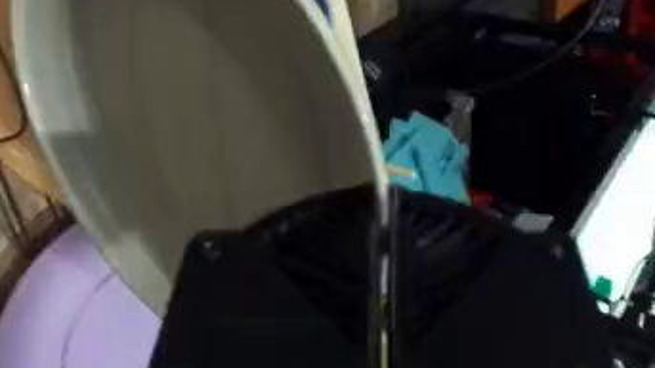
In camera coordinates, pixel x=438, y=14 has a depth of 2.63 m.
distance from pixel x=631, y=342 to pixel x=67, y=216 is roughly 1.20 m
In this image, the depth of pixel x=654, y=163 is roughly 2.42 m.
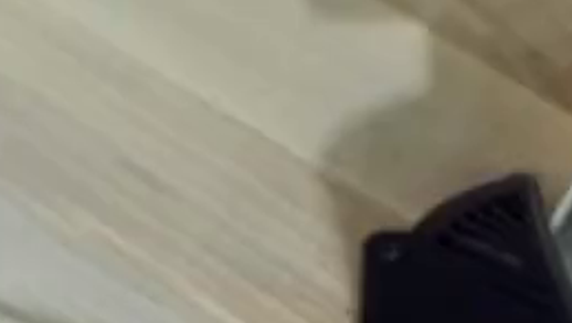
In camera coordinates, pixel x=73, y=43 has a depth of 0.22 m.
distance from pixel x=323, y=138 to pixel x=29, y=191 is roughly 0.08 m
In this image, the depth of pixel x=208, y=23 is roughly 0.21 m.
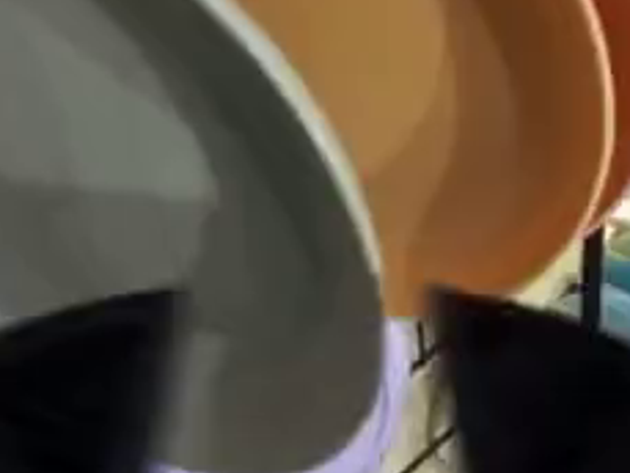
In camera coordinates, the orange plate near x=361, y=6 has a depth of 0.28 m.
distance from pixel x=416, y=248 to the orange plate near x=361, y=6 is roughly 0.08 m
In this image, the depth of pixel x=482, y=67 is roughly 0.28 m.
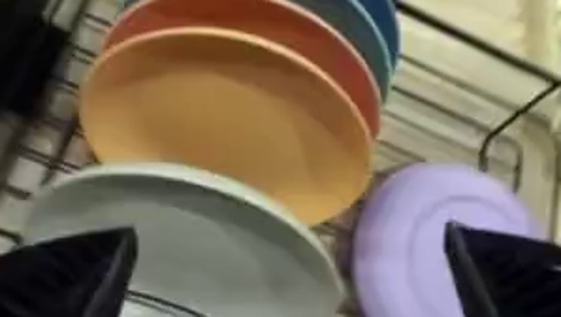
In camera coordinates, pixel x=509, y=4 has a depth of 0.66 m.
distance from pixel x=381, y=246 to pixel x=12, y=199 is roughly 0.25 m
In this image, the depth of pixel x=381, y=246 is roughly 0.48 m.
